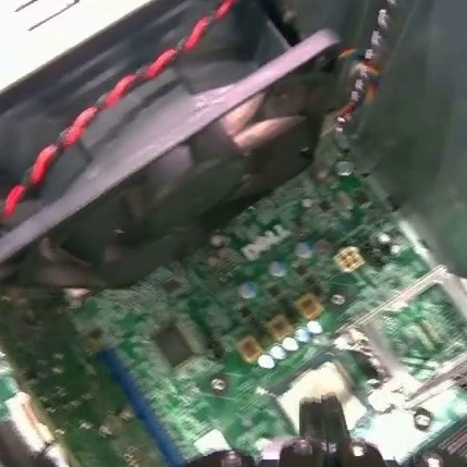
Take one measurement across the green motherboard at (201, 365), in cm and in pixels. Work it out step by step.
Physical size ~ 17.4 cm
Edge pixels: (50, 426), (435, 271)
Size in pixels = sqrt((435 - 50)**2 + (426 - 271)**2) = 415 px
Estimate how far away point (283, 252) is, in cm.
22.9
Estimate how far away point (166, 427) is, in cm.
21.6
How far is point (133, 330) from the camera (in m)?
0.221
